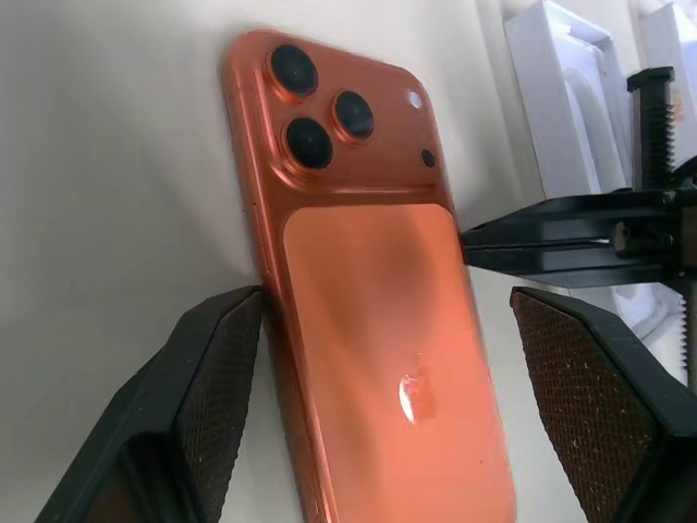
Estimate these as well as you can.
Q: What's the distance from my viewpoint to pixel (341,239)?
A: 4.4 inches
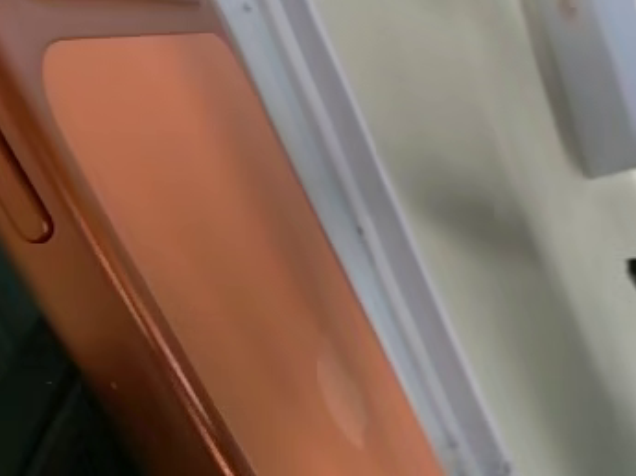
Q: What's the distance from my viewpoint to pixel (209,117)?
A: 3.9 inches
